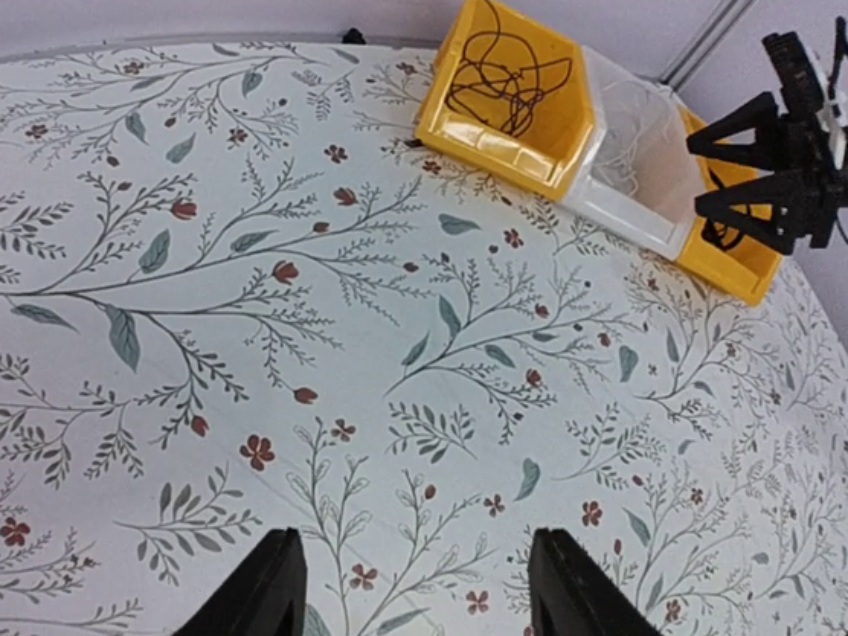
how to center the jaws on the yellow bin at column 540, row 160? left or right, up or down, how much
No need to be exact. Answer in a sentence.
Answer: To center the yellow bin at column 540, row 160 on the tool axis, the gripper moves 9cm right and 2cm up.
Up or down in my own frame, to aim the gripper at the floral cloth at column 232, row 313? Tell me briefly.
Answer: Move the gripper down.
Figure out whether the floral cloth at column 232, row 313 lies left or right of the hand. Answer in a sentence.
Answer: With the gripper as reference, the floral cloth at column 232, row 313 sits to the left.
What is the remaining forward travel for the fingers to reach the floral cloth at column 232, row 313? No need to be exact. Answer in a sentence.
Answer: Along the tool axis, the floral cloth at column 232, row 313 sits beyond the tool tip by 17cm.
